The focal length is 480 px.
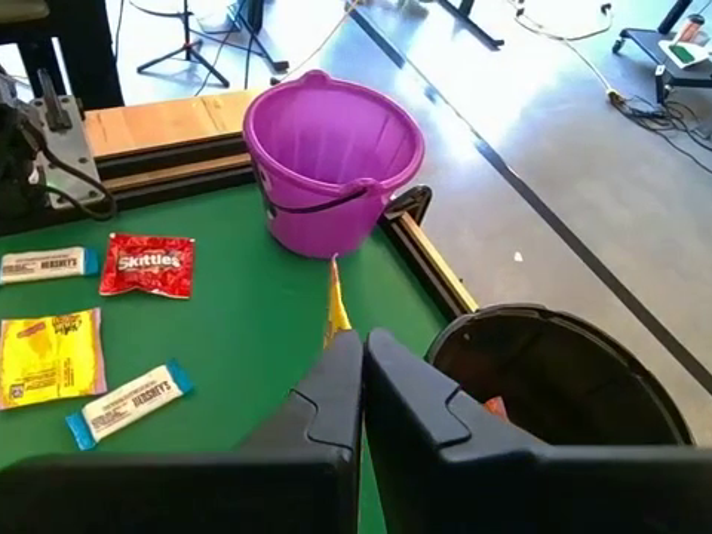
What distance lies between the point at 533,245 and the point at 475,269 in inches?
12.20

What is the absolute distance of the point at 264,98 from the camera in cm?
45.4

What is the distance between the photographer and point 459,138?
2.291m

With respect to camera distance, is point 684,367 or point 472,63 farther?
point 472,63

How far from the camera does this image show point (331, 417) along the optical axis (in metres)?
0.066

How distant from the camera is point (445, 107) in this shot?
96.21 inches

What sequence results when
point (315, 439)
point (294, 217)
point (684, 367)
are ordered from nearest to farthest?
point (315, 439)
point (294, 217)
point (684, 367)

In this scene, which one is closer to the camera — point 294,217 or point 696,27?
point 294,217

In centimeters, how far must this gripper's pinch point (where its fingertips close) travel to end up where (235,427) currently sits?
31.7

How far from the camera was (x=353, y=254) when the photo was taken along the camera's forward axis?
0.532 m

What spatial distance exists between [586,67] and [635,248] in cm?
155.3

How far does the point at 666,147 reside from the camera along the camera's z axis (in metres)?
2.616

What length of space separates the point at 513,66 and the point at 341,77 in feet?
3.638

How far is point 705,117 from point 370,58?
1.955m

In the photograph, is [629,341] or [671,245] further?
[671,245]

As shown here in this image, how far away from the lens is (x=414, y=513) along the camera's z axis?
0.069 m

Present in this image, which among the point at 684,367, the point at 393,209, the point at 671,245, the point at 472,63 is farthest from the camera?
the point at 472,63

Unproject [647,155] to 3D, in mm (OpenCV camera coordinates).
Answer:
(1464, -566, 2525)

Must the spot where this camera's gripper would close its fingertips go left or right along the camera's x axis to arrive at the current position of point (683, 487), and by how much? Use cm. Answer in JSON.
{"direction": "right", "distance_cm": 2.1}

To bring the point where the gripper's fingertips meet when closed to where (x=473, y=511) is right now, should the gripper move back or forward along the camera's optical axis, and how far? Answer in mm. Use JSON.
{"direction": "back", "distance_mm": 60}

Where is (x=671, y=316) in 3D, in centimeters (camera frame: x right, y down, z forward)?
(114.2, 18.0, 182.5)

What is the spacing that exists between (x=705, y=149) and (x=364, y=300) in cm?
293.1

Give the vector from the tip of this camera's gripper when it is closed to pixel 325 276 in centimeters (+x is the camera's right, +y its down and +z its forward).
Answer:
(-3.5, -0.9, 39.4)

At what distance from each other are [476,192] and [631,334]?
0.781m

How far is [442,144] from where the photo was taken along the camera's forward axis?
2238 millimetres

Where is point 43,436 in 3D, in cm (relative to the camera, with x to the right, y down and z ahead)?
(-24.0, 13.0, 34.9)

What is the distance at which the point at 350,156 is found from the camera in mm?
536
